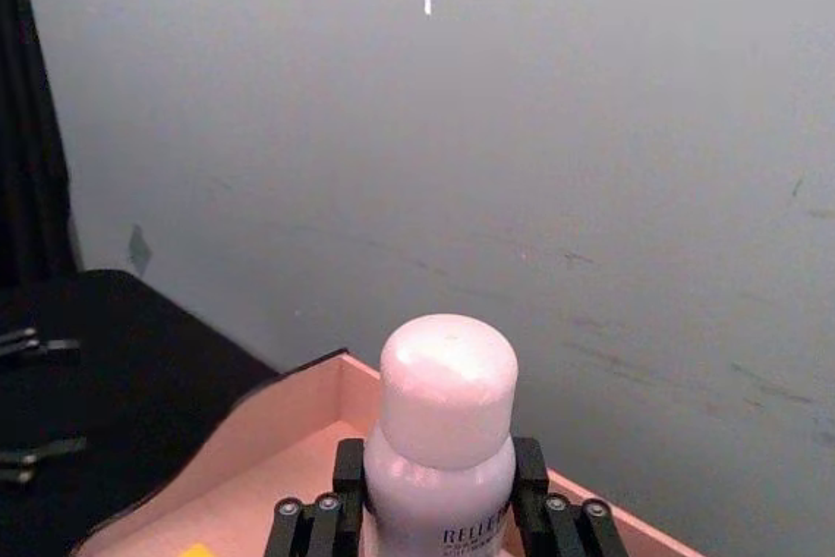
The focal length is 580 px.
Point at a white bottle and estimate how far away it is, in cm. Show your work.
Location: (438, 460)
Edge pixels: (365, 449), (513, 452)
Apparent span = sqrt((513 - 365)^2 + (452 - 449)^2) = 148 px
Physical span ≈ 3.8 cm
Distance from the camera = focal length * physical span / apparent span = 580 * 3.8 / 148 = 14.9 cm
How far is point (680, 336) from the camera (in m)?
0.333
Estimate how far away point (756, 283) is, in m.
0.299
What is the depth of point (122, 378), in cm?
58.7
